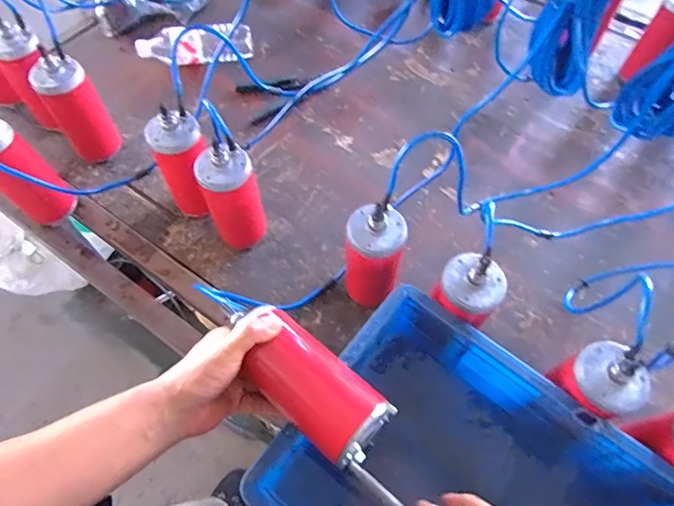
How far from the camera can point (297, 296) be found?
720 millimetres

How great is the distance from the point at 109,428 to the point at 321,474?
0.955 meters

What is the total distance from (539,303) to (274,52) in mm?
708

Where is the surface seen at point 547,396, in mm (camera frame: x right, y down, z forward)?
(232, 159, 525)

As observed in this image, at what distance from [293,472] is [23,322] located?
1.044 m

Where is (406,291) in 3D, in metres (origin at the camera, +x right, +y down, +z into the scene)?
(0.084, 0.046, 0.574)

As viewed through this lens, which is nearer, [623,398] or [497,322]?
[623,398]

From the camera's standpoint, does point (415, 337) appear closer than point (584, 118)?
Yes

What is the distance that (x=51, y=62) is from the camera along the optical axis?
27.37 inches

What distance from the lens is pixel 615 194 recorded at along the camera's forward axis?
2.680 feet

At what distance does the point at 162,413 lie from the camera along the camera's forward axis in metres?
0.433

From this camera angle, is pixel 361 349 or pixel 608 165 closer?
pixel 361 349

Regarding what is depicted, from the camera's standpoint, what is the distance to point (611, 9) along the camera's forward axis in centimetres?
87.3

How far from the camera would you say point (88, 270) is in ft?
2.461

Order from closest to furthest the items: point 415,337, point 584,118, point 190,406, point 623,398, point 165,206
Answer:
point 190,406
point 623,398
point 415,337
point 165,206
point 584,118

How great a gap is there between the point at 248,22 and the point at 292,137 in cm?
28.6

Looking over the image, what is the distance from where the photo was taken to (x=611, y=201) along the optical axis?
0.811 metres

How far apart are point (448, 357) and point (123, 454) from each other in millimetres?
385

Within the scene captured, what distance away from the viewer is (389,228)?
579 millimetres

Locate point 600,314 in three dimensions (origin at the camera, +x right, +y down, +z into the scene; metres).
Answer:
(0.396, 0.092, 0.712)

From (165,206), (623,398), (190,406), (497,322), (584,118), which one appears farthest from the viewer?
(584,118)

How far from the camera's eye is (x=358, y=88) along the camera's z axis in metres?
0.936

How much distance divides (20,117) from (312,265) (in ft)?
2.024
